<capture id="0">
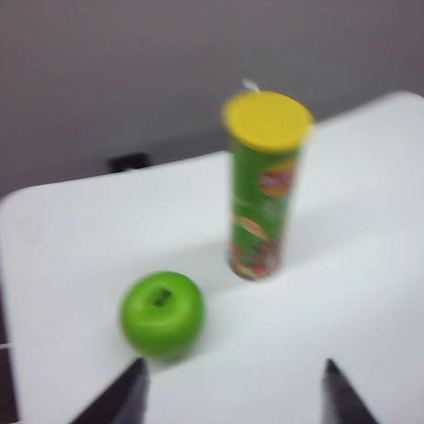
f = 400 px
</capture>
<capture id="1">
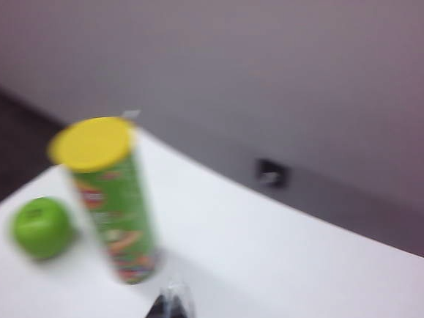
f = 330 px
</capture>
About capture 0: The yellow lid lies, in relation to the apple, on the right side of it in the image.
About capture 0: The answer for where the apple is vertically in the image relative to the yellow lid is down.
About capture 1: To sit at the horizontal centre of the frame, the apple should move right.
